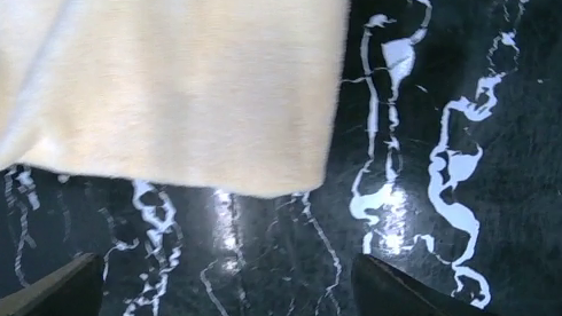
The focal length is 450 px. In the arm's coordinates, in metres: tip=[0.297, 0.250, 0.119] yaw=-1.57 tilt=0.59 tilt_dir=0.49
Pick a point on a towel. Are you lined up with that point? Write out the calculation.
Towel: pixel (154, 54)
Where the gripper would land: (280, 188)
Error right in the picture ≈ -0.065 m
Error up in the picture ≈ 0.065 m
Picture right, in the arm's axes = (cos(yaw), sin(yaw)) = (cos(-1.57), sin(-1.57)) = (0.001, -1.000)
Picture up, in the arm's axes = (-sin(yaw), cos(yaw)) = (1.000, 0.001)
Move = error right * picture right + error up * picture up = -0.065 * (0.001, -1.000) + 0.065 * (1.000, 0.001) = (0.065, 0.065) m
New position = tip + move = (0.297, 0.250) + (0.065, 0.065) = (0.362, 0.315) m
Length of the move = sqrt(0.065^2 + 0.065^2) = 0.092 m
Lined up (within 0.02 m)? 0.092 >= 0.02, so no
